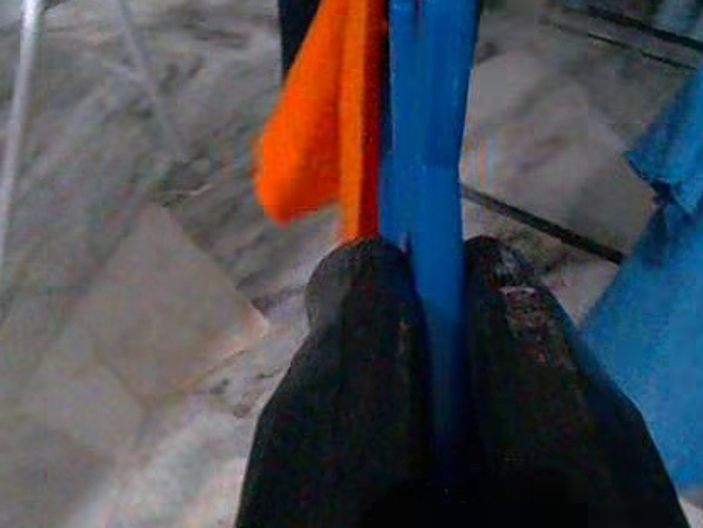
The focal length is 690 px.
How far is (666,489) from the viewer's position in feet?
0.197

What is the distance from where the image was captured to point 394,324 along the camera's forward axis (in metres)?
0.070

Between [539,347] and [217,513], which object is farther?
[217,513]

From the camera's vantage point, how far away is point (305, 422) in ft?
0.204

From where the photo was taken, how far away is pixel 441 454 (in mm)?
71

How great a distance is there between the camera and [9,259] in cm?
103.5

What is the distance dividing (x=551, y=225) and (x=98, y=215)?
73.4 cm

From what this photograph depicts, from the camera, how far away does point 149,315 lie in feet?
3.217

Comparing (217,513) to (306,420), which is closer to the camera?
(306,420)

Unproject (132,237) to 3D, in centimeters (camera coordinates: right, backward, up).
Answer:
(-34.1, -107.7, 4.1)

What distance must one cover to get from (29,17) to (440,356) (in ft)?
2.874

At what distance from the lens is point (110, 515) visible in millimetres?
802

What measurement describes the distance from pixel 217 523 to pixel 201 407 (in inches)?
5.95

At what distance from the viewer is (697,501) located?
0.848 metres

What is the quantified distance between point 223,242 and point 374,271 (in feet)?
3.352

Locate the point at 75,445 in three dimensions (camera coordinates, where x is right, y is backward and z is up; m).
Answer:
(-0.338, -0.852, -0.222)

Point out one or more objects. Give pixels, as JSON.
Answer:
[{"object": "blue plastic hanger", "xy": [436, 58]}]

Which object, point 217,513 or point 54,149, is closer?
point 217,513
